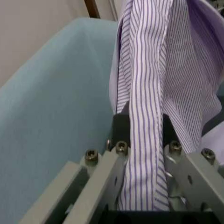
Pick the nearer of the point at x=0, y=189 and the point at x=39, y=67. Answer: The point at x=0, y=189
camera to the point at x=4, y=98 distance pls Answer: Approximately 421 mm
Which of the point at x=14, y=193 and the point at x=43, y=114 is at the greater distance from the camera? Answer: The point at x=43, y=114
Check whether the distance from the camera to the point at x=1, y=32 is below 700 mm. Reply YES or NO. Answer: YES
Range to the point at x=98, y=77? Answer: Approximately 665 mm
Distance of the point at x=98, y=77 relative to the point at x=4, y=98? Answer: Approximately 343 mm
